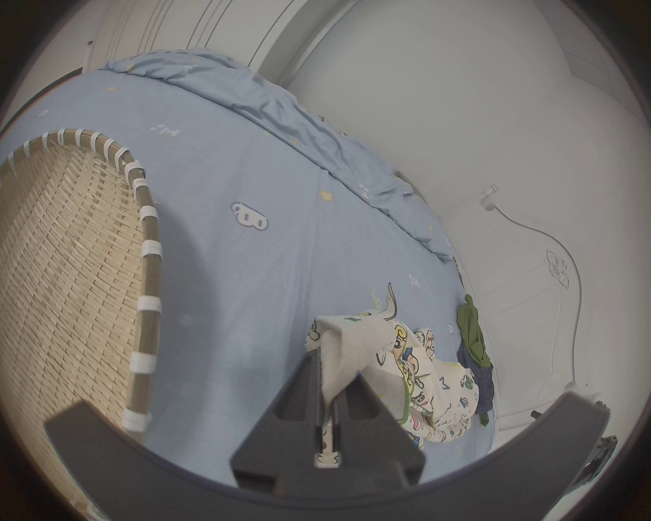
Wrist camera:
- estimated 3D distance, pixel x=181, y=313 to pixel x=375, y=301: 26.7 cm
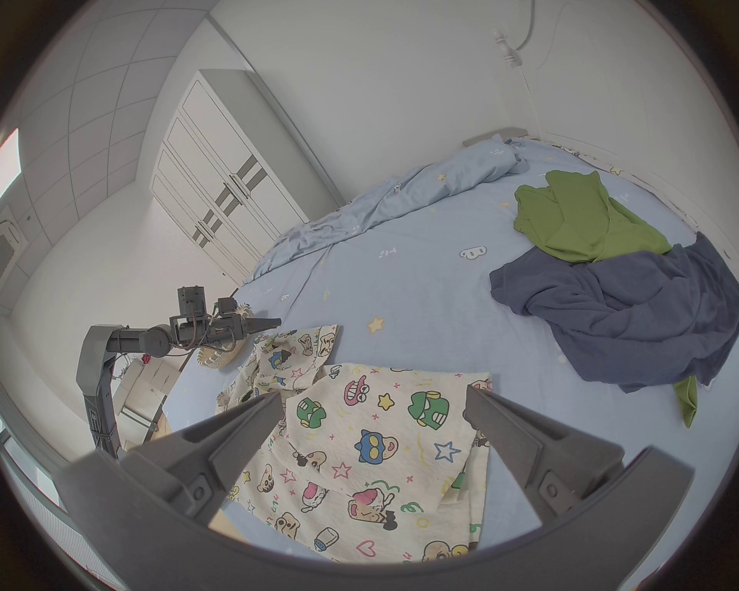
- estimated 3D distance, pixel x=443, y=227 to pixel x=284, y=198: 127.4 cm
